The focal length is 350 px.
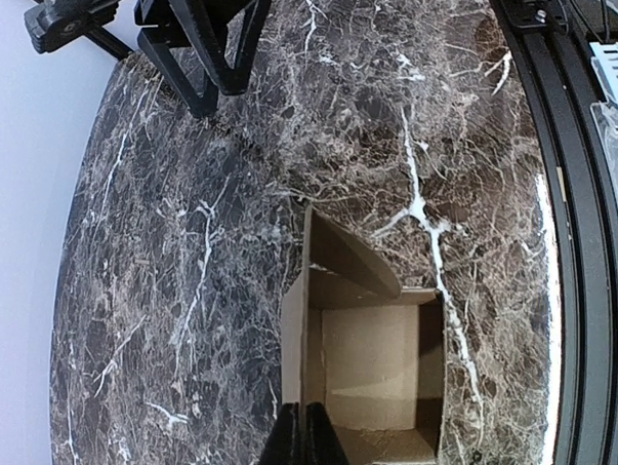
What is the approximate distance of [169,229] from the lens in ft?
1.313

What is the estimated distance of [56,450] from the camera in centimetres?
41.8

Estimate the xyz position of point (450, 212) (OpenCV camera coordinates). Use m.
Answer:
(0.113, -0.015, 0.266)

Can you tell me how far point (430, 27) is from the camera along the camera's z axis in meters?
0.316

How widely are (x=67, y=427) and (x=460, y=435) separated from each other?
22.25 inches

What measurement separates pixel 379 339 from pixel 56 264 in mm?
595

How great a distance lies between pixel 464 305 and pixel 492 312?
2.2cm

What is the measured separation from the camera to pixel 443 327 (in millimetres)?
245

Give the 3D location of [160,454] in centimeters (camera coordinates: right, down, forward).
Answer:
(-16.9, 25.6, 32.5)

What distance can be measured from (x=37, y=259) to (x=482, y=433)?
0.693 m

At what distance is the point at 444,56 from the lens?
302 millimetres

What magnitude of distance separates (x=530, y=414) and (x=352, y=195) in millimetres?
234

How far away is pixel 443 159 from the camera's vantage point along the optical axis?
0.916 feet

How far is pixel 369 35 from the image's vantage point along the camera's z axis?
34.8 cm

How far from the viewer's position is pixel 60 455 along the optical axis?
410 mm

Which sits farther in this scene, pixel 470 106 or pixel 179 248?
pixel 179 248

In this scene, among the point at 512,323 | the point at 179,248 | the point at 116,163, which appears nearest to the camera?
the point at 512,323

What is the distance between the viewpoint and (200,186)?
396mm

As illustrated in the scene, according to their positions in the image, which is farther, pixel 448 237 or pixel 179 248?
pixel 179 248

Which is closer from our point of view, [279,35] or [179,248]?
[179,248]

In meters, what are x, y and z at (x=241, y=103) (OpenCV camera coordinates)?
(-0.082, -0.157, 0.403)

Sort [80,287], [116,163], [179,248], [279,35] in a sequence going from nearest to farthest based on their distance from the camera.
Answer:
[179,248], [279,35], [80,287], [116,163]

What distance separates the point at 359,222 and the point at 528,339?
0.553ft
